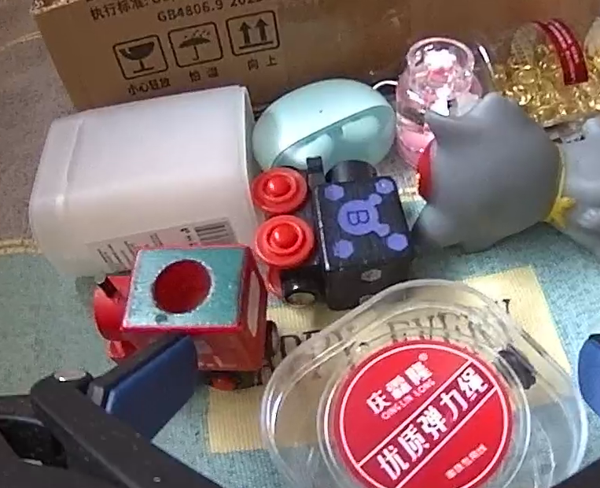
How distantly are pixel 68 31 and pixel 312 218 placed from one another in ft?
0.416

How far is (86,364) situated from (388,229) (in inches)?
4.79

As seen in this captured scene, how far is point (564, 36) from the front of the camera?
21.1 cm

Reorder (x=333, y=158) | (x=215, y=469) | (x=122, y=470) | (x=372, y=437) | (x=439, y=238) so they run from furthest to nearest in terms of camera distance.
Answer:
(x=333, y=158) > (x=439, y=238) > (x=215, y=469) > (x=372, y=437) > (x=122, y=470)

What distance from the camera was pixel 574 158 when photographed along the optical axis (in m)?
0.182

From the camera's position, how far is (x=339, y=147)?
0.229m

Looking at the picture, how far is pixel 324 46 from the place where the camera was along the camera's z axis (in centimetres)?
24.1

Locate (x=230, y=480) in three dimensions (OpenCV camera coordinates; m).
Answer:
(-0.024, 0.075, 0.176)

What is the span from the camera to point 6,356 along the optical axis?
0.212 meters

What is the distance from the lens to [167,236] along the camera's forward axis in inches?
8.08

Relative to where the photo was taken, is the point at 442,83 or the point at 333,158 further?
the point at 333,158

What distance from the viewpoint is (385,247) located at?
0.610ft

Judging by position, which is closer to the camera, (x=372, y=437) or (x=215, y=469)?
(x=372, y=437)

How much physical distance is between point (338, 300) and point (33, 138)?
18.6 cm

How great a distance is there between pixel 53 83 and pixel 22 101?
0.021m

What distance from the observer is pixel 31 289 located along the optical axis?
0.229 meters

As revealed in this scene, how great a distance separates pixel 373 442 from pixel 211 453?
0.069m

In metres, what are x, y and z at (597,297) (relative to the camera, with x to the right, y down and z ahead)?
(0.107, 0.021, 0.193)

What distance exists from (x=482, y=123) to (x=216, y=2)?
0.377 feet

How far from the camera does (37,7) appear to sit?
0.209 meters

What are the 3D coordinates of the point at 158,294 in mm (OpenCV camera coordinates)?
(-41, 15, 166)

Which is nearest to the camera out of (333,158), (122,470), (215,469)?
(122,470)
